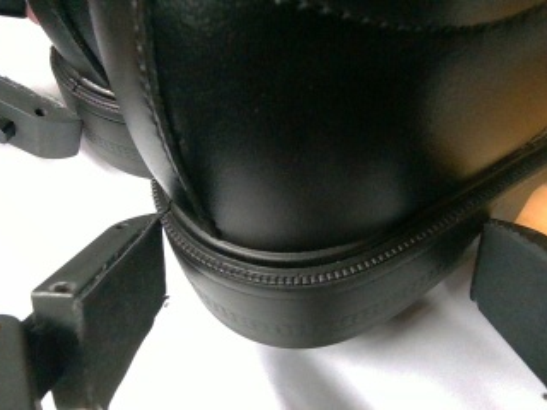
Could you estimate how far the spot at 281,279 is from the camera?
7.1 centimetres
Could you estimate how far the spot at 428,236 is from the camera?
7.3 centimetres
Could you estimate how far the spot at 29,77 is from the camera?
25.4 centimetres
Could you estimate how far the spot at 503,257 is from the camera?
8.1 centimetres
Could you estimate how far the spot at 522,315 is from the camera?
7.6 centimetres
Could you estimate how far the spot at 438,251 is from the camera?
7.9 centimetres
